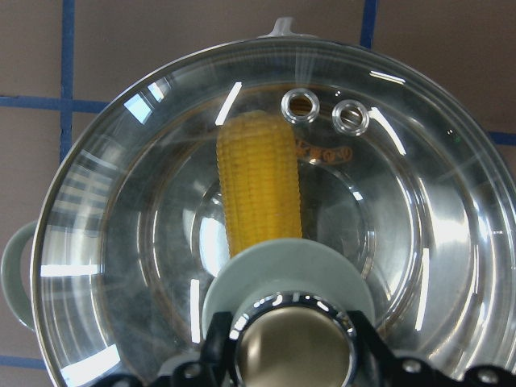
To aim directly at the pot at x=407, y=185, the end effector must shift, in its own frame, up.
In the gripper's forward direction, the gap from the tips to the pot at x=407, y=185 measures 7.7 centimeters.
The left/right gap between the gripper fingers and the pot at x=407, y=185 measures 7.9 centimeters right.
